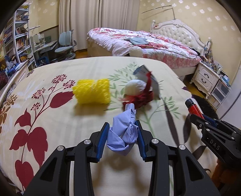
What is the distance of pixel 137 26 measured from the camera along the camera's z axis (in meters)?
2.439

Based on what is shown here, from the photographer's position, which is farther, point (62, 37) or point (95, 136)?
point (62, 37)

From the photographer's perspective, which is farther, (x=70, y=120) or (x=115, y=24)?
(x=115, y=24)

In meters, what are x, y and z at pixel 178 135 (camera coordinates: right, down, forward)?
(0.115, 0.067, 0.148)

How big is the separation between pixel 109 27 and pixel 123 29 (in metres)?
0.750

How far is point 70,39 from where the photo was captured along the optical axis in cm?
162.3

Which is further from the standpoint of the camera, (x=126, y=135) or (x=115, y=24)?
(x=115, y=24)

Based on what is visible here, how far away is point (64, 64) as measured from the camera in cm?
33.1

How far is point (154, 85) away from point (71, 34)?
2.499m

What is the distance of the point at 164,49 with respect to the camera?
0.751 metres

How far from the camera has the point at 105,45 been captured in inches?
30.73

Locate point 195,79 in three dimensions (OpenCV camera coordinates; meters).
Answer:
(1.514, -0.438, 1.395)

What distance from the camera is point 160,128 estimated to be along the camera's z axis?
159mm

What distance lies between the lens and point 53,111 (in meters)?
0.164

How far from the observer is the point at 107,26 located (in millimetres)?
2092

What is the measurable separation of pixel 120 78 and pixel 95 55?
1.541 metres

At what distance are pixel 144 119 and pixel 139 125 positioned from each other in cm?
7.1
